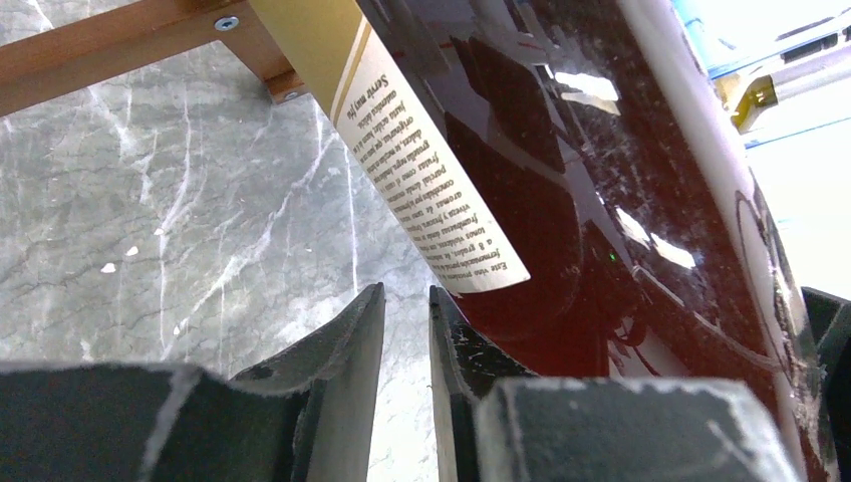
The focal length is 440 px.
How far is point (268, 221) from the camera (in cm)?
22.5
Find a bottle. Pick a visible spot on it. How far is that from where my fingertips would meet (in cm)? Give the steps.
Where the fingertips would meet: pixel (406, 294), depth: about 14.9 cm
Bottle: pixel (530, 119), depth: about 7.3 cm
Ahead = object depth - fingertip depth = 7.3 - 14.9 = -7.6 cm
Right of the fingertips: about 2.4 cm
Down from the fingertips: about -3.8 cm
Straight-line distance = sqrt(ahead^2 + right^2 + down^2) = sqrt((-7.6)^2 + 2.4^2 + (-3.8)^2) = 8.8 cm
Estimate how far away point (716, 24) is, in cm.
25.8
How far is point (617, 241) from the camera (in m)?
0.079
